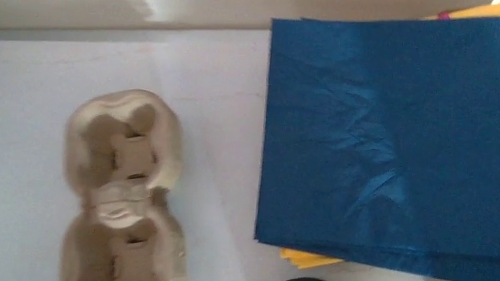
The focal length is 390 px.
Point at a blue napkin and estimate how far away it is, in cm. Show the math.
Location: (397, 160)
Edges: (393, 268), (412, 21)
Size in pixels = √((412 - 393)² + (268 - 21)²) = 248 px
Real size ≈ 20.6 cm
Distance from the camera = focal length · real size / size in pixels = 390 · 20.6 / 248 = 32.4 cm
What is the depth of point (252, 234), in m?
0.38
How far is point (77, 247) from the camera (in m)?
0.35
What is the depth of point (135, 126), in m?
0.39
